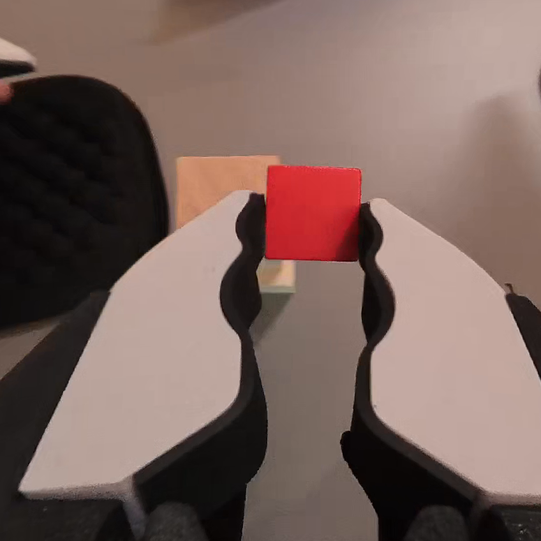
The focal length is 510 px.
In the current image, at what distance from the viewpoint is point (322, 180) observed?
133mm

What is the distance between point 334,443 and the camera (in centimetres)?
26.6

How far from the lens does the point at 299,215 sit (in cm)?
13.4

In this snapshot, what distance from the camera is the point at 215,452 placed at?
7.1 centimetres

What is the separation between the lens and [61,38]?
30.0cm

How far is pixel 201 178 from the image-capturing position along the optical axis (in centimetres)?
19.3

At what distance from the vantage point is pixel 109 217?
0.268m

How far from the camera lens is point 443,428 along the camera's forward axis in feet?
0.228
